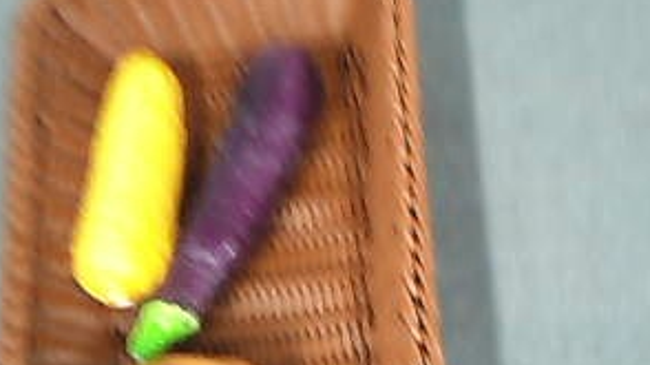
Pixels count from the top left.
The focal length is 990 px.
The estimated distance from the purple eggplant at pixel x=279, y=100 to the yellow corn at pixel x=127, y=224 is 9.3cm.
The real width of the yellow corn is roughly 4.5cm.
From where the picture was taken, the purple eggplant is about 47.9cm away.
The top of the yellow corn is 5.9cm above the tabletop.
